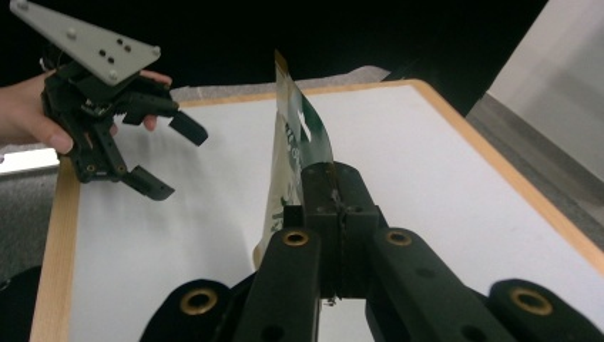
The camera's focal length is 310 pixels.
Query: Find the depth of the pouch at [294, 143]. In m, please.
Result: 0.149 metres
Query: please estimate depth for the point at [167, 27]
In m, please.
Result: 0.789 metres
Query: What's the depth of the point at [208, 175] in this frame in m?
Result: 0.350 metres
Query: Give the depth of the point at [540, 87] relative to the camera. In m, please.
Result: 1.497 metres
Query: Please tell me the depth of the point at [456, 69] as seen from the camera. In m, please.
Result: 1.330 metres
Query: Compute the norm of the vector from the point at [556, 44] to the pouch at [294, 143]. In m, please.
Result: 1.806 metres
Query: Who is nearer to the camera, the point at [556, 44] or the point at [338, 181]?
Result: the point at [338, 181]
